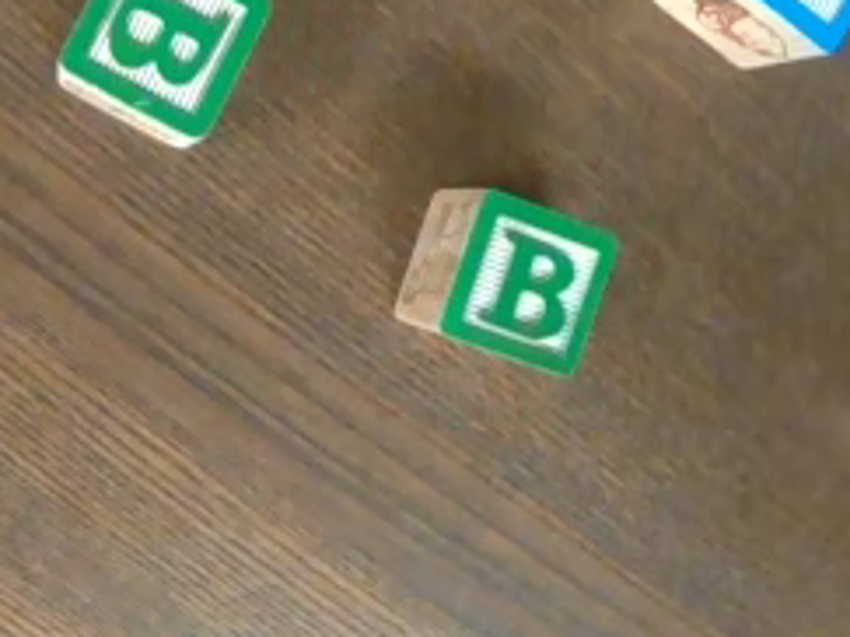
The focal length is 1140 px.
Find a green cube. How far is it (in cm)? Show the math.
Position in the image: (176, 15)
Endpoints: (92, 1), (241, 80)
Span in pixels = sqrt((241 - 92)^2 + (80 - 1)^2) = 169 px
True span: about 3.0 cm
Distance = focal length * true span / span in pixels = 1140 * 3.0 / 169 = 20.2 cm
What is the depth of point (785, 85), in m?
0.261
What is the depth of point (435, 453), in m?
0.252
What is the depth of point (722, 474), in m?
0.264
